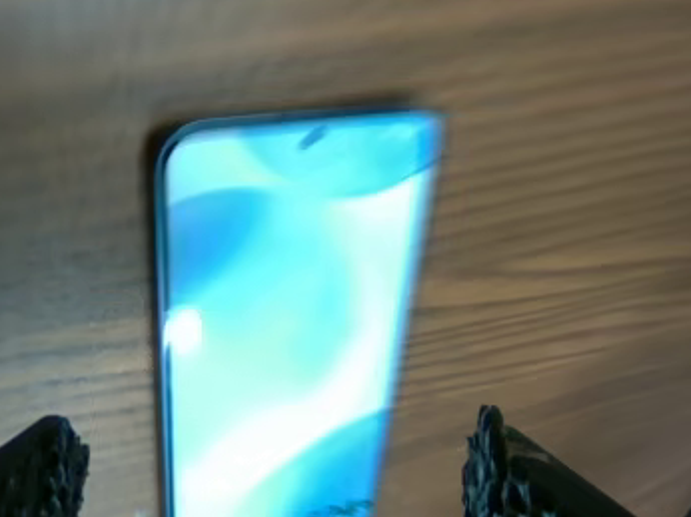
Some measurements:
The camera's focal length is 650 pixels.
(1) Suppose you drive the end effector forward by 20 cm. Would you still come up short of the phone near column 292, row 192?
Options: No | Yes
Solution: No
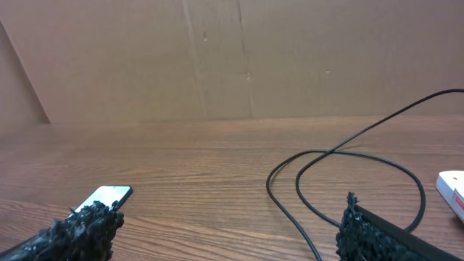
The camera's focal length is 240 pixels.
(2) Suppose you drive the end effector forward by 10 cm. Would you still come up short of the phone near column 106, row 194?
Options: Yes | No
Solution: Yes
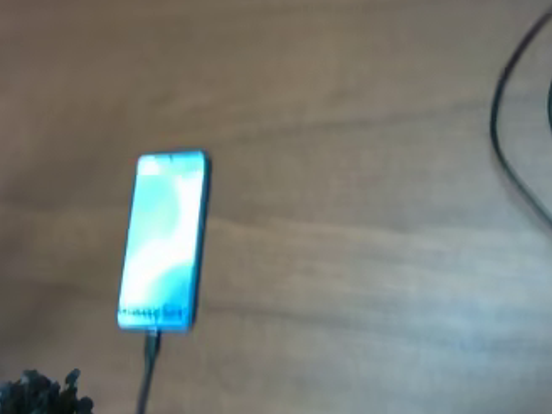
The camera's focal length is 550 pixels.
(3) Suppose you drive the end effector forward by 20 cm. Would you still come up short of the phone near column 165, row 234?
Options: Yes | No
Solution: Yes
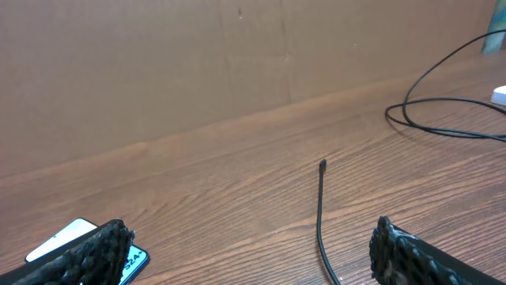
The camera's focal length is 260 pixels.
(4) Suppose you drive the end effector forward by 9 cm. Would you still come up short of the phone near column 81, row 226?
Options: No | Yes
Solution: Yes
